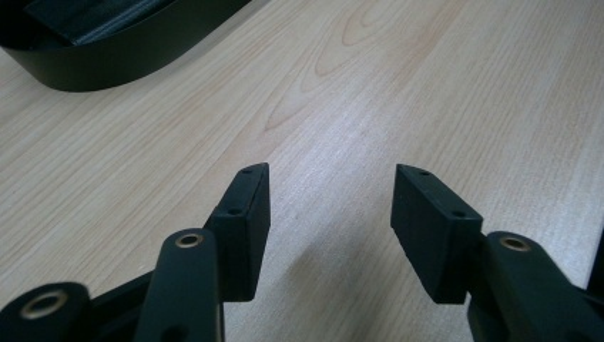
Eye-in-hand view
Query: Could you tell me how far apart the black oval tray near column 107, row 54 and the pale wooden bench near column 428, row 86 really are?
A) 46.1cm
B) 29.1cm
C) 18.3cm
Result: C)
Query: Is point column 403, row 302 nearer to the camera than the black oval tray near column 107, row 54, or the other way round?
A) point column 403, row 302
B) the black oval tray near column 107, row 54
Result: A)
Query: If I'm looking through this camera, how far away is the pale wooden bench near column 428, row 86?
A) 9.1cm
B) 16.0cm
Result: B)
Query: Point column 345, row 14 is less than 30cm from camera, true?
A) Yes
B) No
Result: A)
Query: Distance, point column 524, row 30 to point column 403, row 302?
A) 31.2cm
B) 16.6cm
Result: B)
